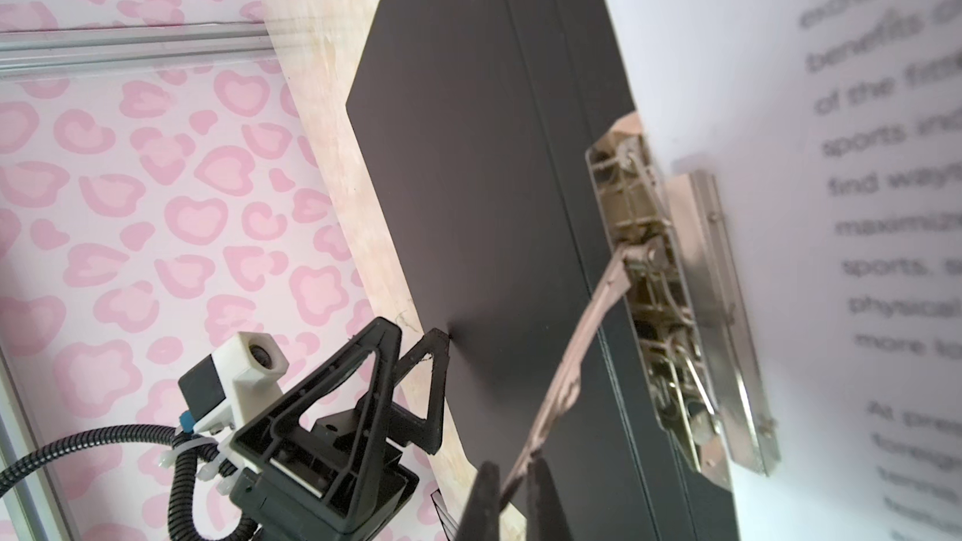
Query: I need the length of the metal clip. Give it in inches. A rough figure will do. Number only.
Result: 3
